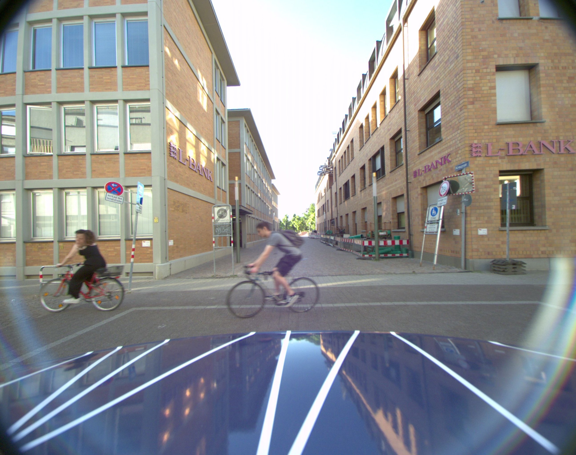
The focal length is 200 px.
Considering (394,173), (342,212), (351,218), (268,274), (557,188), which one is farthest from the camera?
(342,212)

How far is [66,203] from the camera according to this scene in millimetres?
7632

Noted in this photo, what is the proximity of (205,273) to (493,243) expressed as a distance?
35.6 feet

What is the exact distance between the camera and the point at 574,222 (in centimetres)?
699

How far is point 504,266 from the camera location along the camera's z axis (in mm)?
6505

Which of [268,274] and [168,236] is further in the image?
[168,236]

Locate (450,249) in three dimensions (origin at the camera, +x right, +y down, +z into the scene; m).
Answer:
(6.36, 0.79, 7.97)

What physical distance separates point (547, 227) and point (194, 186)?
46.8ft

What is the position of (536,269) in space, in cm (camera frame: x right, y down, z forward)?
(862, 138, 706)

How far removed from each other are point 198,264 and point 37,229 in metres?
5.86

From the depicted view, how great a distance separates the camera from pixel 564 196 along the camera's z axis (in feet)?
23.0

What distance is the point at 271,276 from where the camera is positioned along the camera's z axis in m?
3.56

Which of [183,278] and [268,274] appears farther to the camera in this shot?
[183,278]

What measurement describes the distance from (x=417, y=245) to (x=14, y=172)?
1697 centimetres

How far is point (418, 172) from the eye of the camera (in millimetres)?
9841

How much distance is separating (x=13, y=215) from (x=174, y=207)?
5.54m

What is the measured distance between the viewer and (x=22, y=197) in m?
7.50

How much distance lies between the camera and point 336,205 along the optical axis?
3072 centimetres

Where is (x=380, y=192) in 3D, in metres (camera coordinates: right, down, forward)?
(6.50, -2.66, 14.38)

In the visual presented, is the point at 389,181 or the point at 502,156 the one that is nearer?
the point at 502,156

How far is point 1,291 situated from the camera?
21.7ft

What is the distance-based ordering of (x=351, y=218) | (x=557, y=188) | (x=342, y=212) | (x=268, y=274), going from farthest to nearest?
(x=342, y=212), (x=351, y=218), (x=557, y=188), (x=268, y=274)

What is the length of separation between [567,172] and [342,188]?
1937 centimetres
